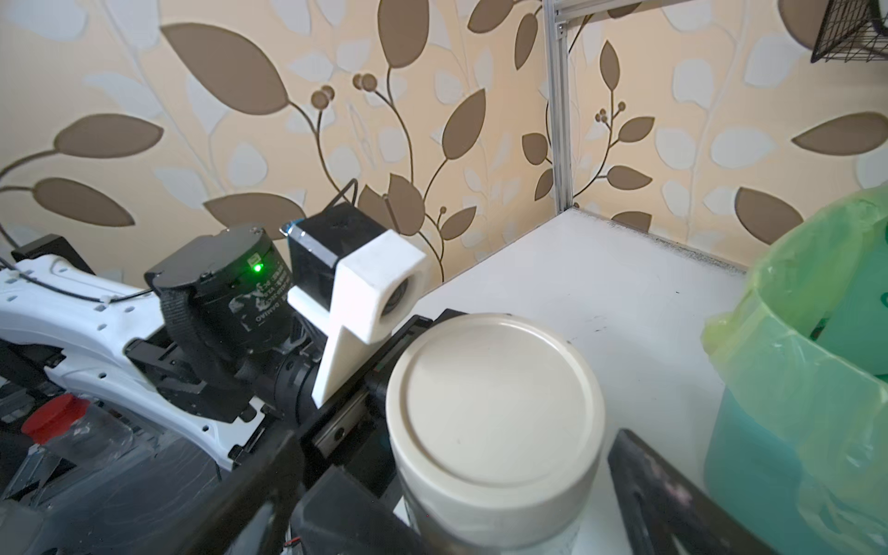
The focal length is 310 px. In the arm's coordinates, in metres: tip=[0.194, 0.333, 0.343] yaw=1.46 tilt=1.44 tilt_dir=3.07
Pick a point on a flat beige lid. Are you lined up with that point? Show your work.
Flat beige lid: pixel (494, 404)
Going straight down, the gripper lands at: (460, 463)
Offset right in the image ~ 0.013 m
Offset up in the image ~ 0.020 m
Image right, in the arm's axes = (cos(yaw), sin(yaw)) = (cos(1.46), sin(1.46)) = (0.111, 0.994)
Image up, in the arm's axes = (-sin(yaw), cos(yaw)) = (-0.994, 0.111)
Move = offset right * image right + offset up * image up = 0.013 * (0.111, 0.994) + 0.020 * (-0.994, 0.111) = (-0.018, 0.015) m
Goal = tip + move = (0.194, 0.333) + (-0.018, 0.015) = (0.176, 0.348) m
Distance to move = sqrt((-0.018)**2 + 0.015**2) = 0.023 m
Lined up (within 0.02 m)? 0.023 >= 0.02, so no
